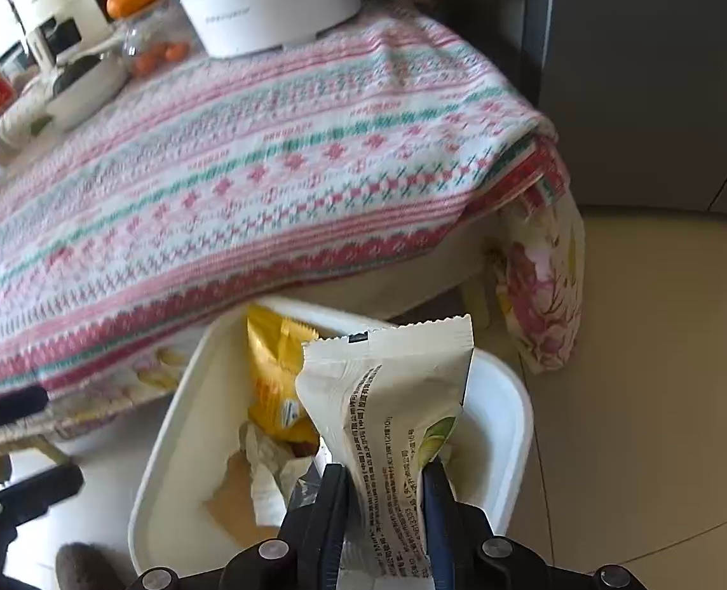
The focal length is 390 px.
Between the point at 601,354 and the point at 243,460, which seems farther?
the point at 601,354

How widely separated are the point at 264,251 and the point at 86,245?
0.195 m

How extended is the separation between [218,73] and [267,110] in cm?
17.3

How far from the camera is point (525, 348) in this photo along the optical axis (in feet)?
1.265

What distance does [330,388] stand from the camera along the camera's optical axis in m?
0.109

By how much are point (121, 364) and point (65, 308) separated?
71 mm

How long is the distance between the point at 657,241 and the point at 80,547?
1.099 metres

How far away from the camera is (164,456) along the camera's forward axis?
221mm

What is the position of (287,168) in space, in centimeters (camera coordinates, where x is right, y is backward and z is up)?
(-5.3, -26.3, 9.0)

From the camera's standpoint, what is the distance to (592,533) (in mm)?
344

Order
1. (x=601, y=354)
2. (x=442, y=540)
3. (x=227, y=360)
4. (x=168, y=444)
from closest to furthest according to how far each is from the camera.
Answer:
(x=442, y=540)
(x=168, y=444)
(x=227, y=360)
(x=601, y=354)

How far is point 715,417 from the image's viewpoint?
1.231 ft

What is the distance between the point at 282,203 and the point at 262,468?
178 millimetres

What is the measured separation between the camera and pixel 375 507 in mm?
100

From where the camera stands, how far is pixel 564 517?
1.188 feet

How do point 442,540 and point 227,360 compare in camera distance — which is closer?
point 442,540

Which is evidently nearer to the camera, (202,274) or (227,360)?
(202,274)

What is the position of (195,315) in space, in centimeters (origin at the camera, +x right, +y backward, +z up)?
(-11.6, -25.3, -1.0)

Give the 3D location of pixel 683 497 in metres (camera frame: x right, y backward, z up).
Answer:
(0.426, -0.334, -0.242)

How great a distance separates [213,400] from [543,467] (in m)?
0.377

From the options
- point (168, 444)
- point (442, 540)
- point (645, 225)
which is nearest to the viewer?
point (442, 540)

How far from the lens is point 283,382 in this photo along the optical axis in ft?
0.821

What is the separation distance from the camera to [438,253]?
1.041 ft
